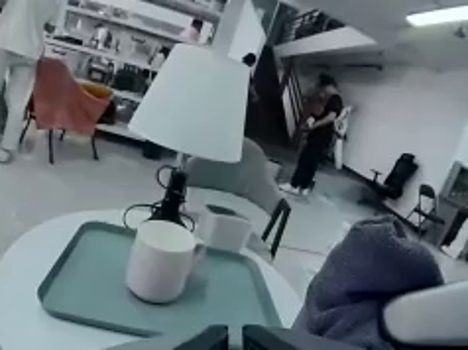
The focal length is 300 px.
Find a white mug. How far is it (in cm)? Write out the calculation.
Position in the image: (168, 252)
Edge pixels: (133, 247), (188, 277)
Apparent size = √((188 - 133)² + (277 - 247)²) = 63 px
Physical size ≈ 8.6 cm
Distance = focal length · physical size / apparent size = 300 · 8.6 / 63 = 41.0 cm
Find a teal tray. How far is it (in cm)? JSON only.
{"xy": [85, 284], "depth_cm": 38.2}
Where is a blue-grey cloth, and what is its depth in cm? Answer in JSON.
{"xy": [378, 264], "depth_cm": 13.2}
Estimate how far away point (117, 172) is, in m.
2.609
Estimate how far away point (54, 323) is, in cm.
30.2
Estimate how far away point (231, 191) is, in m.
1.382
